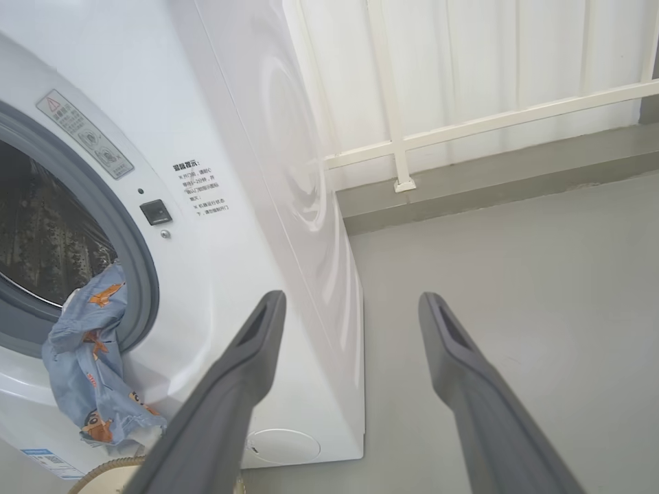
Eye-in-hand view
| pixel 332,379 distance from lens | 16 inches. |
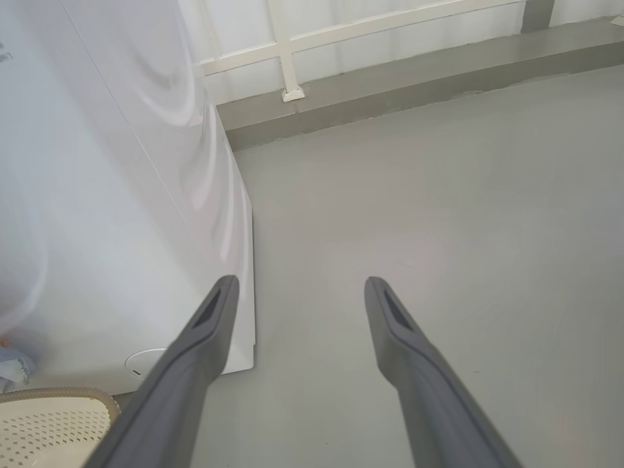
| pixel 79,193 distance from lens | 10 inches. |
